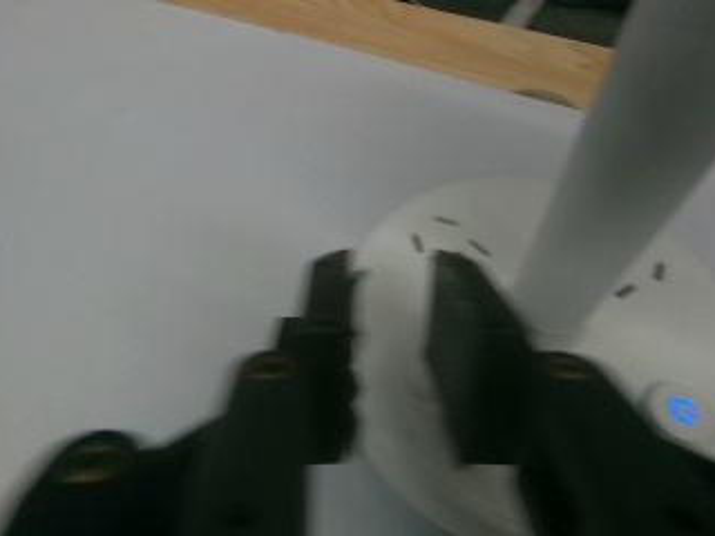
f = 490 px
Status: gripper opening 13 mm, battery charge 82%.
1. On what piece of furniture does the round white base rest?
Table
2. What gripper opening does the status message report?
13 mm
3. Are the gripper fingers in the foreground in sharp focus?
No, the gripper fingers appear blurred.
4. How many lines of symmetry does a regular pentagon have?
A regular pentagon has five lines of symmetry.
5. How far is the surface at (x=224, y=190) to the lit blue button at (x=682, y=407)? I need it in cm. Roughly is fine. Number only.
18
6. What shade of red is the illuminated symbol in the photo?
It is blue, not red.
